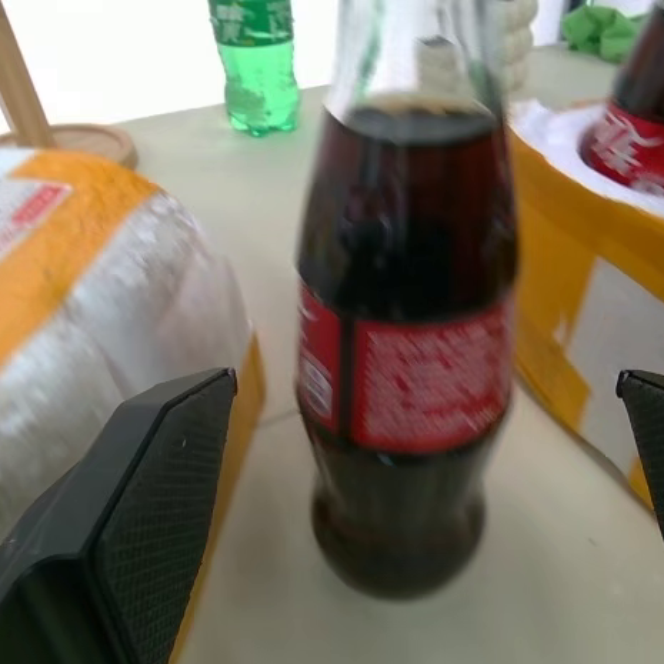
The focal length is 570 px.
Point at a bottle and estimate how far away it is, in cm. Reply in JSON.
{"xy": [397, 293], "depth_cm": 11.2}
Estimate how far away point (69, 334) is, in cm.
12.3
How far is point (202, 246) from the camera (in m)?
0.18
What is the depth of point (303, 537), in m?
0.21
